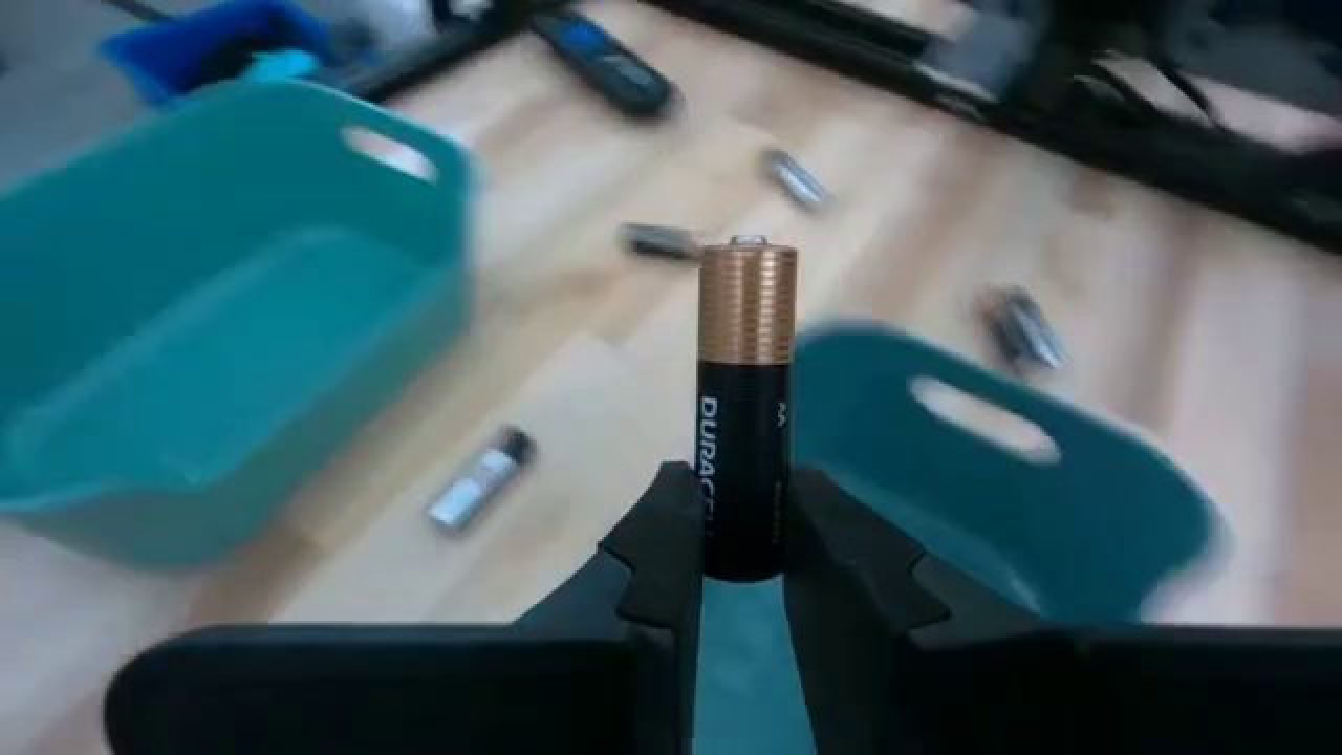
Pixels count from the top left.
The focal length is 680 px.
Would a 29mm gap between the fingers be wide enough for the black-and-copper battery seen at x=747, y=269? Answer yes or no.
Yes.
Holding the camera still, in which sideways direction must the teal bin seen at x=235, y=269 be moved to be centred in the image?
Right.
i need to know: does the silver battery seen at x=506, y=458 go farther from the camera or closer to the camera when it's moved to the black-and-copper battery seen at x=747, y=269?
Closer.
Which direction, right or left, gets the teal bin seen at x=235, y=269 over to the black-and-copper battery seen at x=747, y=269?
Right.
